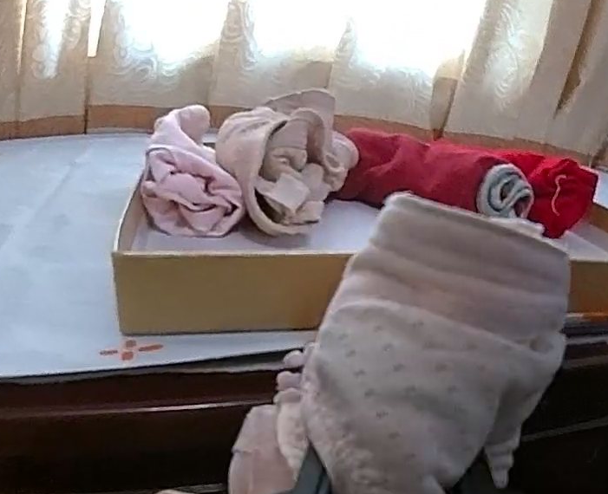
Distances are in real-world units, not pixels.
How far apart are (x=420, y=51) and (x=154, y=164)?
48.0 centimetres

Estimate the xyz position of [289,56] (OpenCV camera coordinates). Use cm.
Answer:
(-2.3, -22.1, 59.1)

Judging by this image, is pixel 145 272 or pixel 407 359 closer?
pixel 407 359

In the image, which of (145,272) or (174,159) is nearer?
(145,272)

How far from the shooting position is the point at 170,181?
231 millimetres

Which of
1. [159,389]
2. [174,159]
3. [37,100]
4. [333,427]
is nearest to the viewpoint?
[333,427]

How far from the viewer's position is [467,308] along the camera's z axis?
97 millimetres

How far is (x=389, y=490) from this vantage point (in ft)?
0.281

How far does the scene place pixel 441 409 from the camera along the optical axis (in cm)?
9.0

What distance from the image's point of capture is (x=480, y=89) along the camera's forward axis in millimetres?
648

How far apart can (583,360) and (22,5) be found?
613 millimetres

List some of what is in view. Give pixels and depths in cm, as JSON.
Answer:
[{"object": "cardboard tray", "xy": [273, 290], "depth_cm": 16.1}, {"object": "pale pink dotted underwear", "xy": [437, 385], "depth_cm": 9.1}]

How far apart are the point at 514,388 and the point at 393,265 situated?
3.4 centimetres

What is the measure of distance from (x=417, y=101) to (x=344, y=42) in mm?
123

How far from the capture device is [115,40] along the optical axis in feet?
1.766

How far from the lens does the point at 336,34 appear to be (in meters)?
0.590

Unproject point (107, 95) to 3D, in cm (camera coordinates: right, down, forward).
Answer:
(-22.7, -17.6, 56.4)

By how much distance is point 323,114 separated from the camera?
0.311 meters
